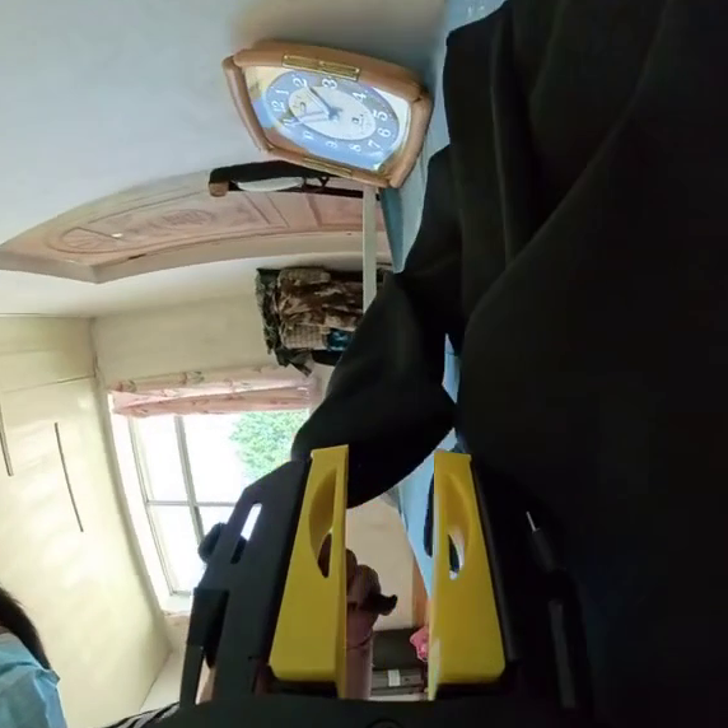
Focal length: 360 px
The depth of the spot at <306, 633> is five centimetres.
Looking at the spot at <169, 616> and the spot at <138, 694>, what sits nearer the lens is the spot at <138, 694>.
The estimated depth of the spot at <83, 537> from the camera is two hundred nineteen centimetres.
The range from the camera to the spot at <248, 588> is six centimetres.
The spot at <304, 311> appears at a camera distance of one hundred eighty-seven centimetres.
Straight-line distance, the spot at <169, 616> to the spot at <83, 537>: one hundred fifty centimetres.
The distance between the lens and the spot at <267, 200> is one hundred twenty-five centimetres.
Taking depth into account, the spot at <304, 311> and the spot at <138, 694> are three hundred eighty-four centimetres apart.
